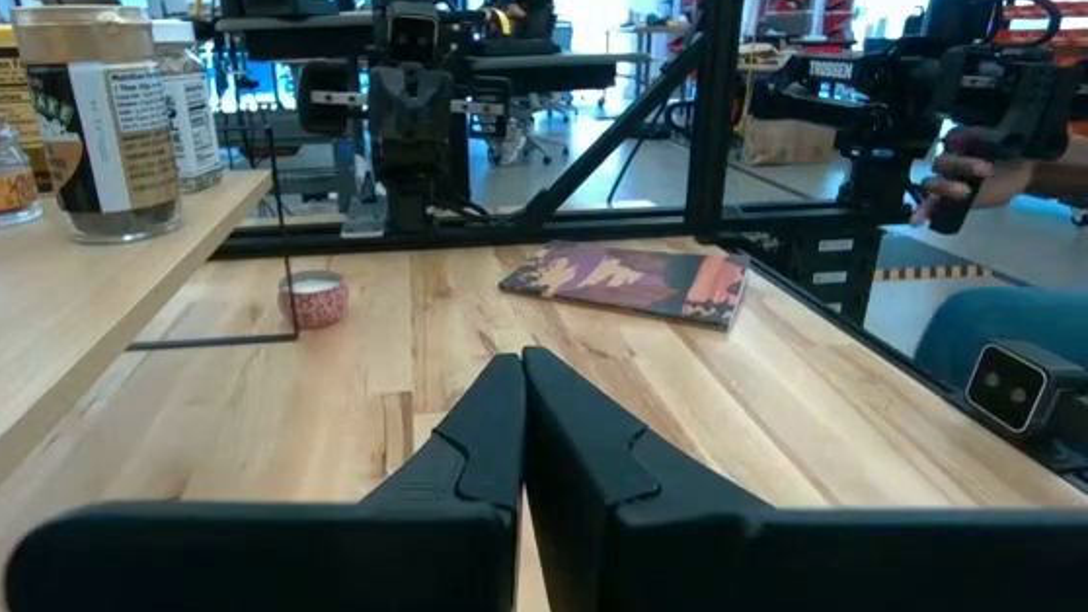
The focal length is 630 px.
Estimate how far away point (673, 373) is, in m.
0.473
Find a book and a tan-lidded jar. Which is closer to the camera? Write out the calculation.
Book: at (673, 285), depth ≈ 64.6 cm
Tan-lidded jar: at (84, 41), depth ≈ 31.0 cm
Compare the depths: 31.0 < 64.6
Closer to the camera: tan-lidded jar
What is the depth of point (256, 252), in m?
0.796
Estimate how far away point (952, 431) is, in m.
0.384
